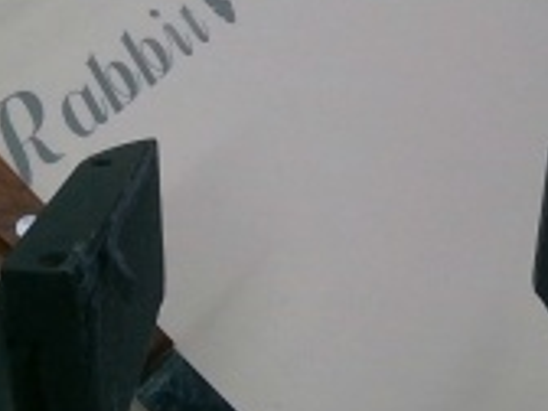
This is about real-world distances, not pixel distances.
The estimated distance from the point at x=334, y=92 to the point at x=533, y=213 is three inches.
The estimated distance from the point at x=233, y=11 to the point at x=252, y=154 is two inches.
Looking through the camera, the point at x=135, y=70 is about seven inches away.
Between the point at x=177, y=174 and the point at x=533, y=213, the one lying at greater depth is the point at x=533, y=213.
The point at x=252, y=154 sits seven inches from the camera.
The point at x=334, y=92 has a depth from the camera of eight inches.
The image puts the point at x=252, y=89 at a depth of eight inches.
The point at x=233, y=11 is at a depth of eight inches.
